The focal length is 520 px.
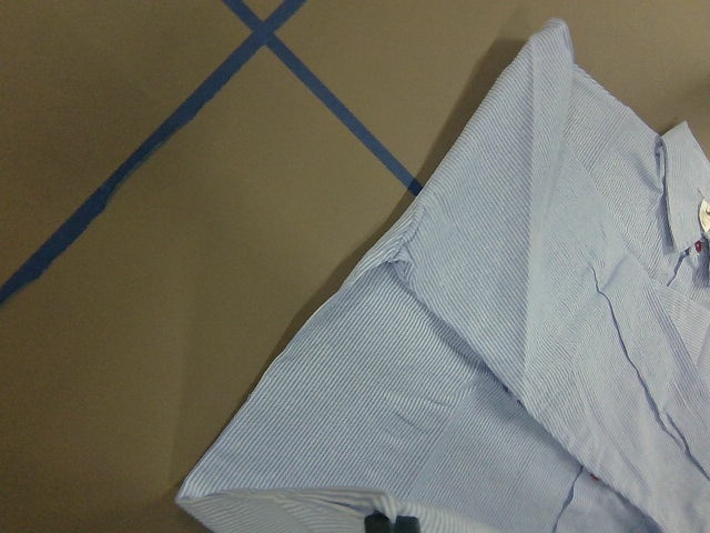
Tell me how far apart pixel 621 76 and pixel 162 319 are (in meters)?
0.441

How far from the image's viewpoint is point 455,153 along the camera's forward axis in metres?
0.378

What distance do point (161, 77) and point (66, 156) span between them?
0.070 m

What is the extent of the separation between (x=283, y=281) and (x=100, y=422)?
12.6 cm

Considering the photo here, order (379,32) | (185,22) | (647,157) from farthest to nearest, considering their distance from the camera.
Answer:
(647,157)
(379,32)
(185,22)

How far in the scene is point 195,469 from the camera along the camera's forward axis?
0.957 ft

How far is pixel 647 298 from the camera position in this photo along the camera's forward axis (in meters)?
0.453

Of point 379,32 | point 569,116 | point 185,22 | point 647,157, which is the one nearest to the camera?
point 185,22

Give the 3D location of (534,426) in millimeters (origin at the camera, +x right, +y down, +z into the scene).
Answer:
(139, 122, 401)

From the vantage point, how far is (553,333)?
0.397m

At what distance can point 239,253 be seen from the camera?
0.310m

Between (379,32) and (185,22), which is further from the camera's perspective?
(379,32)

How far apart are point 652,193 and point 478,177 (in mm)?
200

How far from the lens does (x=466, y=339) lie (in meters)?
0.376

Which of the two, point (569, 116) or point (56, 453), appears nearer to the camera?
point (56, 453)

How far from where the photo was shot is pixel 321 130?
0.338 m

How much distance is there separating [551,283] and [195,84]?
292mm

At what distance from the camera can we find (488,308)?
0.381 metres

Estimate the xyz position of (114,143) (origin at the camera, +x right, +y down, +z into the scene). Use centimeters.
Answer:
(-13.3, -7.0, 28.5)

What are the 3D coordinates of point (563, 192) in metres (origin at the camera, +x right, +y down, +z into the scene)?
(0.170, -0.063, 0.422)

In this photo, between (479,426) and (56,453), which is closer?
(56,453)

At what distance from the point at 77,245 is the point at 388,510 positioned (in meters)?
0.213

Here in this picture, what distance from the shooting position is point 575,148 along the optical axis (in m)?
0.437
